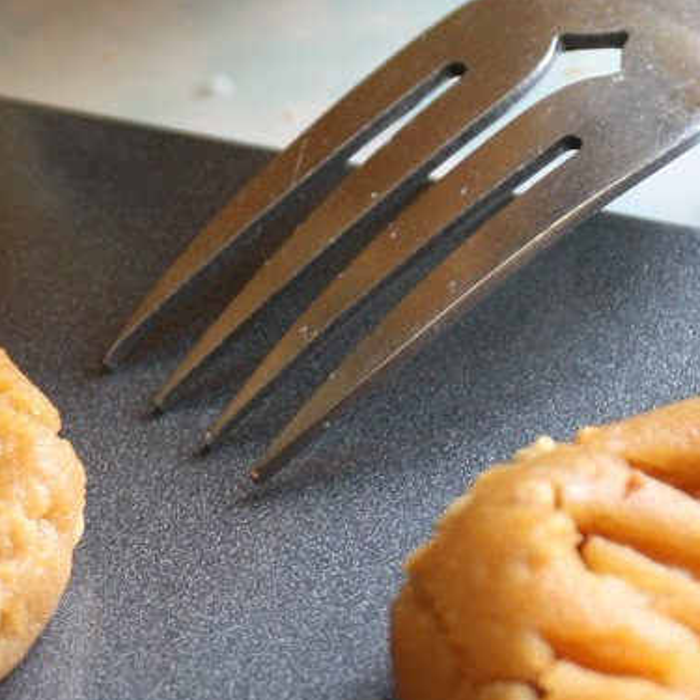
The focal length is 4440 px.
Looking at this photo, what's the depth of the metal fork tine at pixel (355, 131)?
0.340 m.
